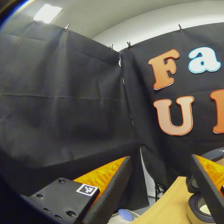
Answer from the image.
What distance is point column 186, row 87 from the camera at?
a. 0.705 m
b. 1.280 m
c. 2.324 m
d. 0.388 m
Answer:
a
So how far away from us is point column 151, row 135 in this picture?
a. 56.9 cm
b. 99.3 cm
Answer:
b
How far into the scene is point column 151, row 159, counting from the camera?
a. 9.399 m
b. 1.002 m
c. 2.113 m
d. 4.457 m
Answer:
b
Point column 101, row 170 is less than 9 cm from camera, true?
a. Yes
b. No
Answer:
b
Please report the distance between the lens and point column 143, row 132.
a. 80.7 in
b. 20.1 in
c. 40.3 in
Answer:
c
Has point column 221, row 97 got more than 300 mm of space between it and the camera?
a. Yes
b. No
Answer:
a
